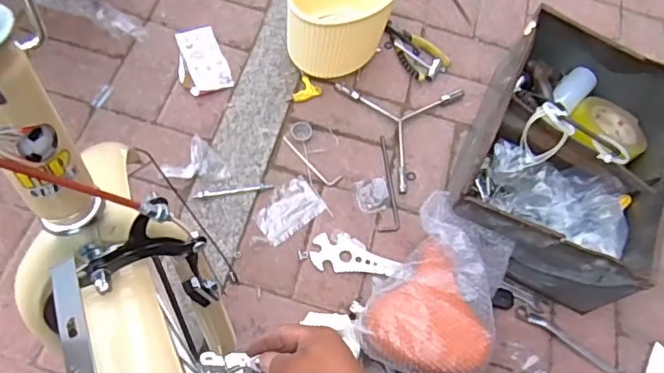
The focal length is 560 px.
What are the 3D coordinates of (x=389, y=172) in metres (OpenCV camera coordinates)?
(0.097, -0.024, 0.946)

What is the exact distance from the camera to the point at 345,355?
518 millimetres

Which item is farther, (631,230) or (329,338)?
(631,230)

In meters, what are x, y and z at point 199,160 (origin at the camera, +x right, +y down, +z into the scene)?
(-0.209, -0.042, 0.870)

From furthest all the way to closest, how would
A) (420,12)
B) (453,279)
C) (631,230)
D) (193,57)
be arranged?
(420,12) > (193,57) > (631,230) > (453,279)

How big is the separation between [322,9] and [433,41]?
255mm

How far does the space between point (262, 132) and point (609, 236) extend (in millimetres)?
558

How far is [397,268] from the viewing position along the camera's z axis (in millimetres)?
858

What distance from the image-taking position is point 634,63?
0.954 metres

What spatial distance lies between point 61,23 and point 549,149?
2.773ft

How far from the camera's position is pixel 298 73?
3.248 ft

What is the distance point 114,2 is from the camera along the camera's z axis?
0.962 meters

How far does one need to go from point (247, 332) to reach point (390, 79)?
0.514m

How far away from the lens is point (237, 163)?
903 mm

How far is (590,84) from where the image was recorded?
3.237 feet

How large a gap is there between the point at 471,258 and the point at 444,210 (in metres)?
0.076

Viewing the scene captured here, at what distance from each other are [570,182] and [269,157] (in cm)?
47.1

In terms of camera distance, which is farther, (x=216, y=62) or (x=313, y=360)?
(x=216, y=62)

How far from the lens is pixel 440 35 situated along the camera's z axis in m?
1.081

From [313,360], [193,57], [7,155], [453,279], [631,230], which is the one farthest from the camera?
[193,57]

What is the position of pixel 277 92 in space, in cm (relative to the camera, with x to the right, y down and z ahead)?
(-9.6, -16.6, 97.1)

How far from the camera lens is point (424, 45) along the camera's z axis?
104.0 centimetres

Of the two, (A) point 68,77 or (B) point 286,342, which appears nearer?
(B) point 286,342
